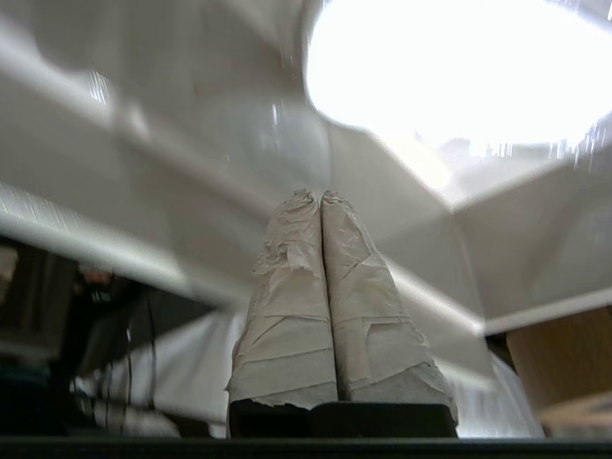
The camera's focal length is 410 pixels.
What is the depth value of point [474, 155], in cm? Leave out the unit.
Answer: 44
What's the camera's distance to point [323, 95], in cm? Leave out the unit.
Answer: 32
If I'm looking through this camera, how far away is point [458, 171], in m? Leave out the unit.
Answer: 0.46
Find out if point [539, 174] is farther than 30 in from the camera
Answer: no
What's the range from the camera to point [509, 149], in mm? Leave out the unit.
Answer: 438
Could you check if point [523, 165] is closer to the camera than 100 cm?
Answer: yes
